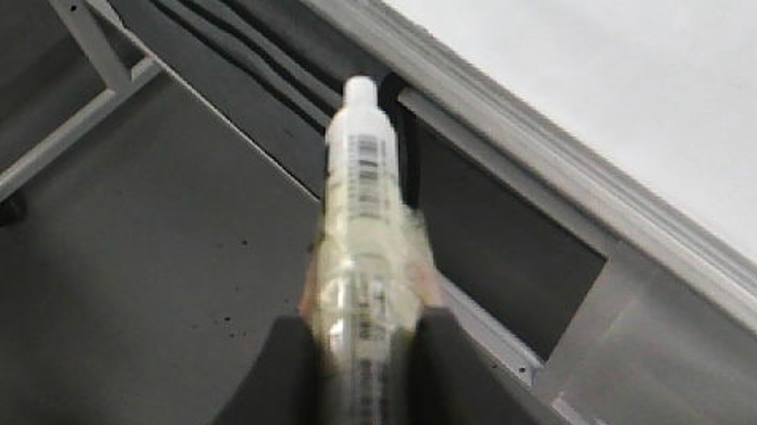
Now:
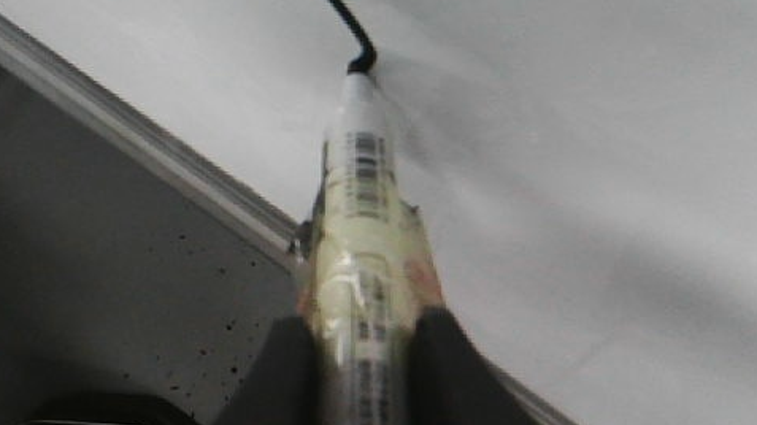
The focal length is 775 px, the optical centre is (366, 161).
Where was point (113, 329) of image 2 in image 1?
[141, 401]
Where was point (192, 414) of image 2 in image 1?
out of view
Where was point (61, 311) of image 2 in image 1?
[94, 376]
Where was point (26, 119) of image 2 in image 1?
[103, 189]
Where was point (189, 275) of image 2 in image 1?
[226, 358]
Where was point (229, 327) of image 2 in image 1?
hidden
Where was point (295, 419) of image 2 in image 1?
on the gripper
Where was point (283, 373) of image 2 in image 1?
on the gripper
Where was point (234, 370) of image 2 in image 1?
out of view
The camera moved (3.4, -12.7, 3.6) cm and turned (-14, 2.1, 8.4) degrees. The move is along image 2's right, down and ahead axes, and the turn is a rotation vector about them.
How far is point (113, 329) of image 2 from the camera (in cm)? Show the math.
Match in image 1: (141, 401)
Lens distortion: small
With the camera's turn undone = (141, 401) rotated by (14, -2.1, -8.4) degrees = (144, 237)
Parallax in y = 237 - 329 = -92 px
Pixels from centre = 237 - 161 = 76 px
Depth = (focal length * move down - pixels from centre * move ahead) / parallax = (775 * (-12.7) - 76 * 3.6) / (-92) = (-9842.5 - 273.6) / (-92) = -10116.1 / (-92) = 110.0 cm
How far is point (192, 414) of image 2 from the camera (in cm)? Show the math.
Match in image 1: out of view, so can't triangulate
Depth ≈ 106.0 cm
